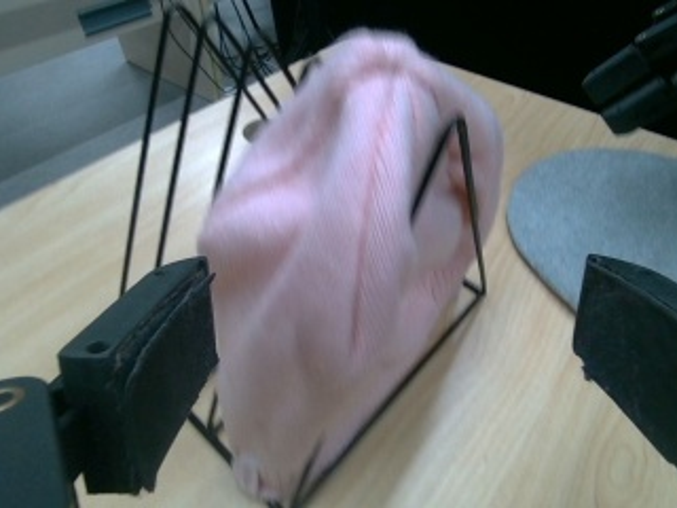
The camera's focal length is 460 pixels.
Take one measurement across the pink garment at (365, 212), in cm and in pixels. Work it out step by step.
Real size ≈ 14.6 cm
Endpoints: (218, 395), (467, 87)
Apparent size = √((467 − 218)² + (395 − 87)²) = 396 px
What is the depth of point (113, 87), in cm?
172.9
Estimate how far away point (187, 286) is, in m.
0.085
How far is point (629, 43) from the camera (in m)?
1.110
